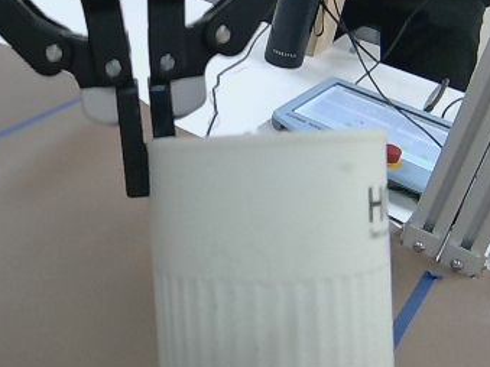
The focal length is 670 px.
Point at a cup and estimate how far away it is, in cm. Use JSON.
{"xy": [271, 302], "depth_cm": 18.3}
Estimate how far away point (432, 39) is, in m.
1.487
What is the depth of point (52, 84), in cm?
77.6
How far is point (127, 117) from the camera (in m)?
0.210
